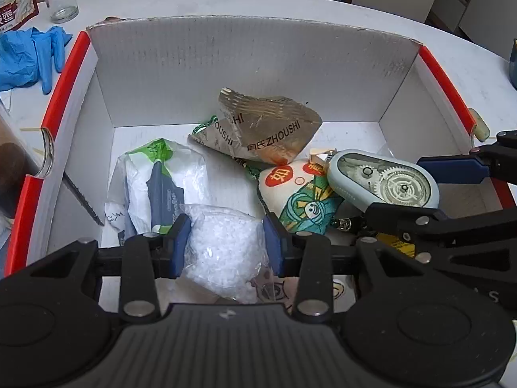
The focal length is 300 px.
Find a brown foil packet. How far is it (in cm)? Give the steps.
Position in the image: (266, 132)
Edge pixels: (251, 161), (261, 97)
Size in pixels = sqrt((261 - 251)^2 + (161 - 97)^2) = 65 px
Actual size: about 4.6 cm
Distance from the camera = focal length * actual size / size in pixels = 300 * 4.6 / 65 = 21.2 cm
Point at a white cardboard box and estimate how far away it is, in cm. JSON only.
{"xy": [254, 64], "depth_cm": 22.8}
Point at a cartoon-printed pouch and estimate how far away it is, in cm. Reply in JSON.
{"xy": [301, 195], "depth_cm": 19.2}
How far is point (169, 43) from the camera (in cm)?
20.6
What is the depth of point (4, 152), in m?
0.154
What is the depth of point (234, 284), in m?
0.136
